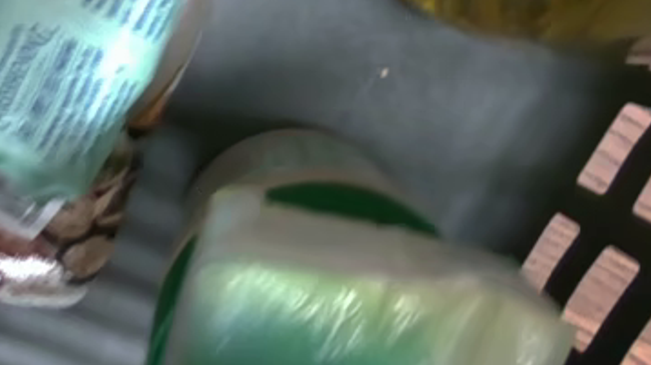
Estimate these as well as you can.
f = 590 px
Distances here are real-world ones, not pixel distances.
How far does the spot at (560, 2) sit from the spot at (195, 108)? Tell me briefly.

~103 millimetres

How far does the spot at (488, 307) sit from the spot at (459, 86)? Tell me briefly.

~115 millimetres

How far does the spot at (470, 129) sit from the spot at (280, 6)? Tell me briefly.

~67 millimetres

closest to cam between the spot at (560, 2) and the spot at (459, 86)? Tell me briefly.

Closer: the spot at (560, 2)

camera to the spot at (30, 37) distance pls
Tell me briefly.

Its depth is about 105 millimetres.

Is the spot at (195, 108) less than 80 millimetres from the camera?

No

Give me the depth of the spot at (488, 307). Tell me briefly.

Estimated at 73 millimetres.

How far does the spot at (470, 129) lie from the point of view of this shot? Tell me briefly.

182 millimetres, roughly.

